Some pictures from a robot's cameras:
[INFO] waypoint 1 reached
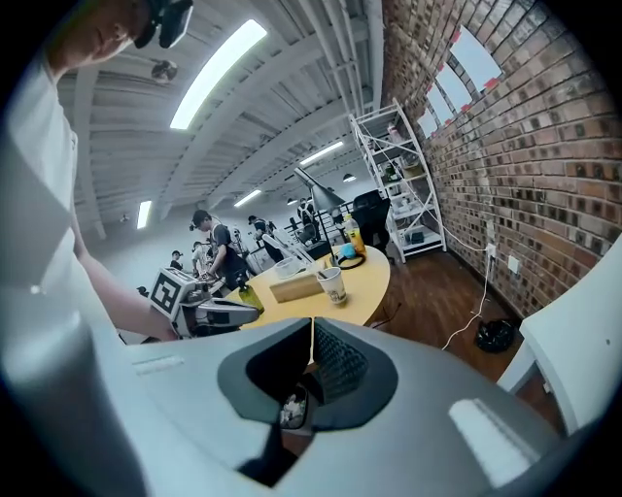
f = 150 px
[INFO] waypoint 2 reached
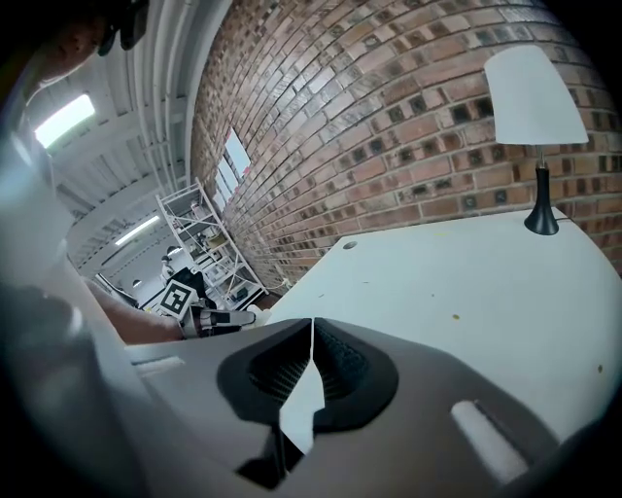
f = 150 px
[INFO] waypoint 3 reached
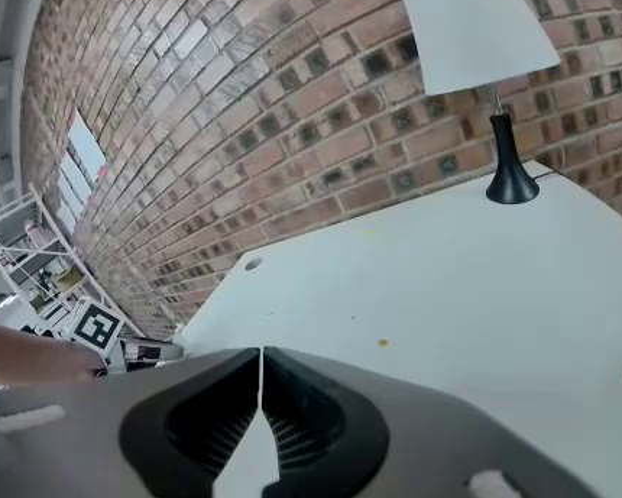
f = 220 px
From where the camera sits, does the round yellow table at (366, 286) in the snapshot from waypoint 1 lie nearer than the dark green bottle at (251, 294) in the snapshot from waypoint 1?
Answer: Yep
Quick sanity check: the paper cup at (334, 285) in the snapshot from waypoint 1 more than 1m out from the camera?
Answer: Nope
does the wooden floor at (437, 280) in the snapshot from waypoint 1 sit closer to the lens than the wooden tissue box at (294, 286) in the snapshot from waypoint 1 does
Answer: Nope
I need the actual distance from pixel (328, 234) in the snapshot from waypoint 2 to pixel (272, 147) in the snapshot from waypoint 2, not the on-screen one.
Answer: approx 0.53m
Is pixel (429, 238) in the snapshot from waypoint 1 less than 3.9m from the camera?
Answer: Yep
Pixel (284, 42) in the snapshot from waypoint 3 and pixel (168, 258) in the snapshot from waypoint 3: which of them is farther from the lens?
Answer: Looks like pixel (168, 258) in the snapshot from waypoint 3.
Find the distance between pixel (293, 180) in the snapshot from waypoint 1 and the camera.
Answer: Estimated at 4.49m.
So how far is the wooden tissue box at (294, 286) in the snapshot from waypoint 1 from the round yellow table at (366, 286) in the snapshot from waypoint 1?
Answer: Roughly 0.26m.
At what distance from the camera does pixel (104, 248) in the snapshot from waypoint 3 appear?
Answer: Somewhere near 1.01m.
